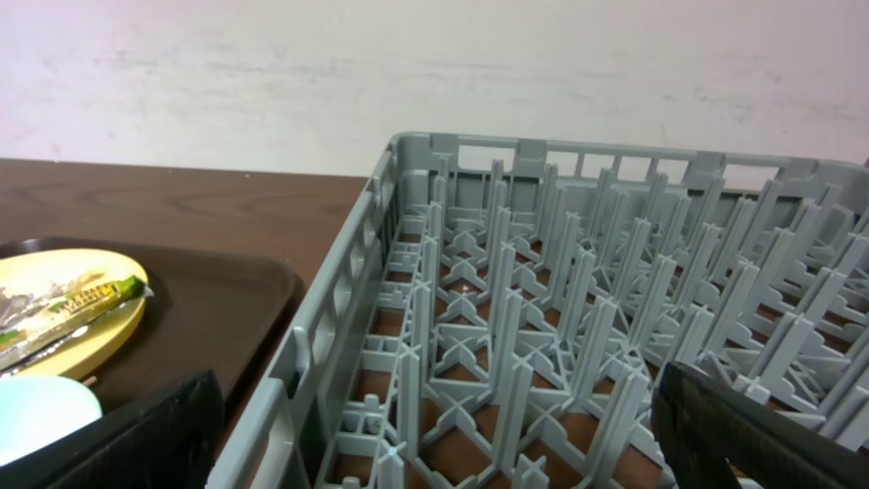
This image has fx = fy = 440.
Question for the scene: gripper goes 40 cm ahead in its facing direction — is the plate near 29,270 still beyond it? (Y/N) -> N
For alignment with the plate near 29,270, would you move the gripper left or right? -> Left
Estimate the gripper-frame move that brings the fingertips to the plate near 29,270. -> Left by 34.6 cm, down by 10.6 cm and forward by 25.6 cm
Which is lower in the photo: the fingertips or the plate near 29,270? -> The fingertips
